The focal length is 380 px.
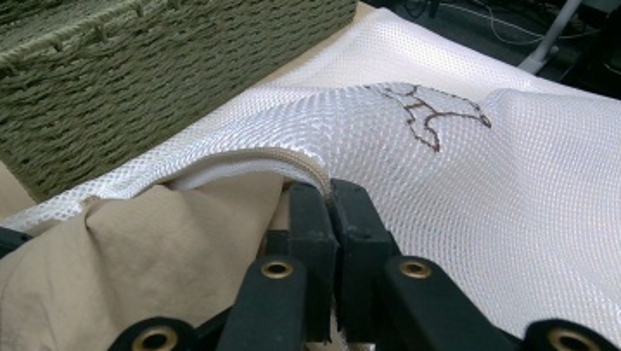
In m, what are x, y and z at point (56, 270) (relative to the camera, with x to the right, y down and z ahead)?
(-0.101, 0.038, 0.142)

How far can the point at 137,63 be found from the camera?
0.25m

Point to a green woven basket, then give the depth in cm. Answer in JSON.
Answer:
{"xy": [99, 75], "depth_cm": 23.2}

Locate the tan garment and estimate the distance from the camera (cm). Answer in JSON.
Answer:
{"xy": [142, 256], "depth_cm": 14.3}

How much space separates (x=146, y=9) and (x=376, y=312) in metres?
0.23

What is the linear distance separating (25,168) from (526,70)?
5.370ft

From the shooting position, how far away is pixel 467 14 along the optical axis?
1751 mm

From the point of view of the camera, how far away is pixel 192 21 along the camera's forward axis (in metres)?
0.27

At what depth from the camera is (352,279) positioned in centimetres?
8.0

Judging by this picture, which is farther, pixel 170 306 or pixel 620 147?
pixel 620 147

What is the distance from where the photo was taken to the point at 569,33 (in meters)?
1.51

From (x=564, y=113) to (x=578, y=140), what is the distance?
1.16 inches

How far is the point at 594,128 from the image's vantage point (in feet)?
1.10

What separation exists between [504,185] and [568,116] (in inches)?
4.54

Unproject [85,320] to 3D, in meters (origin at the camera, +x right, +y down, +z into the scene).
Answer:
(-0.085, 0.055, 0.135)

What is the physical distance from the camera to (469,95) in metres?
0.38

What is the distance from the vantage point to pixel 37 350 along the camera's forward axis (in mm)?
139

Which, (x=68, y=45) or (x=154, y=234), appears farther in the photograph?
(x=68, y=45)

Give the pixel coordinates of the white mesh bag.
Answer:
[531, 196]

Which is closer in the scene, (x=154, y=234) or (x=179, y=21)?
(x=154, y=234)
